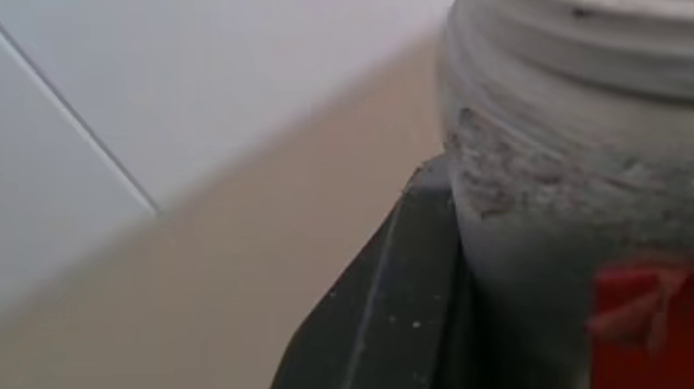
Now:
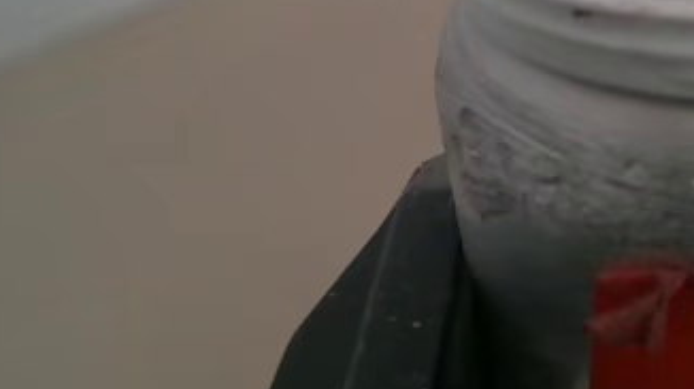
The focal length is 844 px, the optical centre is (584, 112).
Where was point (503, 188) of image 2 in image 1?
on the gripper
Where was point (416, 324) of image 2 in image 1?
on the gripper
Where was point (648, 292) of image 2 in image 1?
on the gripper
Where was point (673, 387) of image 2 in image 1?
on the gripper
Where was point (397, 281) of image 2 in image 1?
on the gripper
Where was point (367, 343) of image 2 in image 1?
on the gripper
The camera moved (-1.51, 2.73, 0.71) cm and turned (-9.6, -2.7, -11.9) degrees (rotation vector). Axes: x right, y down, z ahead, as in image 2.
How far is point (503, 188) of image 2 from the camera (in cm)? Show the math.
Same point in image 1: it moves with the camera, so can't triangulate
Depth by eye ≈ 6.0 cm
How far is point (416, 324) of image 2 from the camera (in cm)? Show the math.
Same point in image 1: it moves with the camera, so can't triangulate
Depth by eye ≈ 6.2 cm
